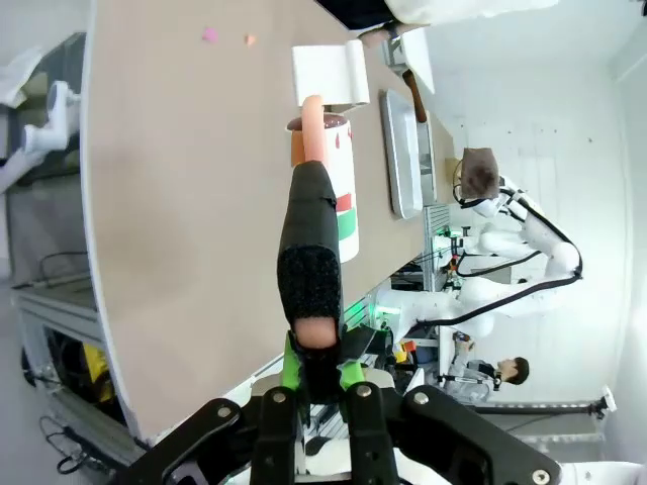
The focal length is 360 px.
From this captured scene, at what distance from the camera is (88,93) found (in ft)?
0.759

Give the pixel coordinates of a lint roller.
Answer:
(343,193)

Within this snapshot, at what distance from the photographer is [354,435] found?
0.092 m

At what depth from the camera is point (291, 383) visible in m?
0.118

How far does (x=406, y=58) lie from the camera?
131.1 centimetres

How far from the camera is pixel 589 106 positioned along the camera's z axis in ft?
9.770

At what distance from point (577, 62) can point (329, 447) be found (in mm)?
4141

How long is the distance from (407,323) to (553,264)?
1.735ft

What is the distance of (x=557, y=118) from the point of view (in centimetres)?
323.4

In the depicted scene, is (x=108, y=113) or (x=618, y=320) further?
(x=618, y=320)

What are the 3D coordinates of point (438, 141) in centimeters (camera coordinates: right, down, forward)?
(78.3, -86.6, 250.1)

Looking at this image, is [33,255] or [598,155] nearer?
[33,255]

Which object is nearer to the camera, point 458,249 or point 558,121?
point 458,249

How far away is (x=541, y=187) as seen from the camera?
346.5 cm

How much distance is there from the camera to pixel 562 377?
355.4 centimetres

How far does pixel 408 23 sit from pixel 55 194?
1.124m

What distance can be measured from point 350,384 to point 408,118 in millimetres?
1177

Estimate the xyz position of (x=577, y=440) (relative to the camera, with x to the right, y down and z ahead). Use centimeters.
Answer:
(268.2, 195.7, 299.0)
